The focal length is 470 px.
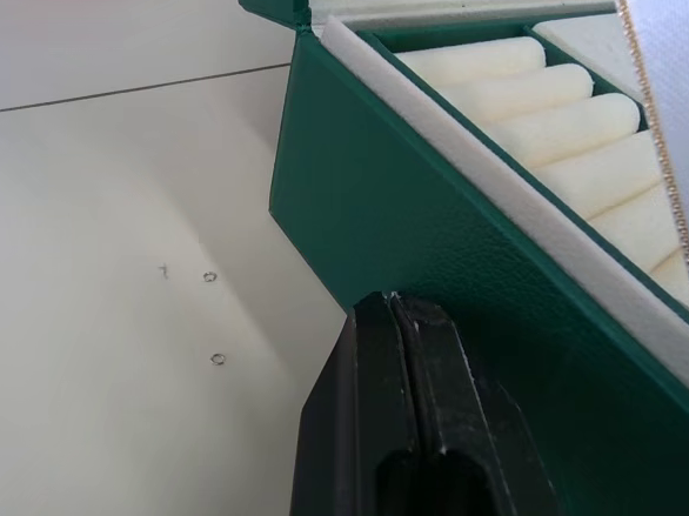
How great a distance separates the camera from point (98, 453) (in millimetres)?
92

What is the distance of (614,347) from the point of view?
6.6 centimetres

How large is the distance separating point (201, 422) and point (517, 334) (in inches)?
2.71

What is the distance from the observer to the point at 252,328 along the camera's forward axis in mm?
117

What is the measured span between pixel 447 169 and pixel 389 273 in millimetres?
28

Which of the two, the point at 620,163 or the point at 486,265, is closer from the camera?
the point at 486,265

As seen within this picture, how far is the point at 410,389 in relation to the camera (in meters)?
0.06

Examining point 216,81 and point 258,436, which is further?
point 216,81

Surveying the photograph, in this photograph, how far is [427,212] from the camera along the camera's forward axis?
3.30 inches

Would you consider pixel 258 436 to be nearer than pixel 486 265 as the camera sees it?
No

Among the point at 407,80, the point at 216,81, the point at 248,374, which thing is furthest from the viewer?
the point at 216,81

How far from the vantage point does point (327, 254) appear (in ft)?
0.39

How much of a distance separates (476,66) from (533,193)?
0.226ft

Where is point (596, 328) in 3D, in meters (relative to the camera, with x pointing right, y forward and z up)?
(0.037, 0.067, -0.010)

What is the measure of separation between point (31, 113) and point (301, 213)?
10.3 centimetres

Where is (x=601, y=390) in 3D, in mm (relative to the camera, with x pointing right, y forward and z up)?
(39, 69, -20)

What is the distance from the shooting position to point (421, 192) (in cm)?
8.3

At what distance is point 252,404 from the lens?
0.11 meters

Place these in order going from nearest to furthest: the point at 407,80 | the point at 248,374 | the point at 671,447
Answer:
the point at 671,447
the point at 407,80
the point at 248,374

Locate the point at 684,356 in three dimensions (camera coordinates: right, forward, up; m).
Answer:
(0.047, 0.062, -0.014)

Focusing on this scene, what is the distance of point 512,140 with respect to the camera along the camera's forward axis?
114 millimetres

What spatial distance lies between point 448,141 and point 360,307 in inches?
1.27

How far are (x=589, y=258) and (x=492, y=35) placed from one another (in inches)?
3.93
